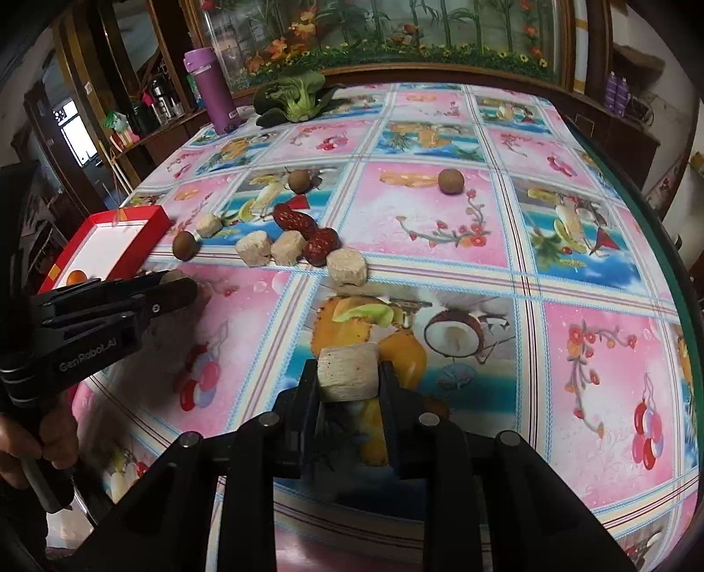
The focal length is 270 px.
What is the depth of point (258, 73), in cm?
94.4
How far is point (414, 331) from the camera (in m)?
0.139
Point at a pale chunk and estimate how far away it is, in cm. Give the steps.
Location: (348, 370)
Opposite edges: (317, 376), (377, 370)
Size in pixels = √((377 − 317)² + (376 − 370)²) = 60 px
True size ≈ 2.4 cm
Distance = focal length × true size / size in pixels = 270 × 2.4 / 60 = 10.8 cm
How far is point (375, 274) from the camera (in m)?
0.164
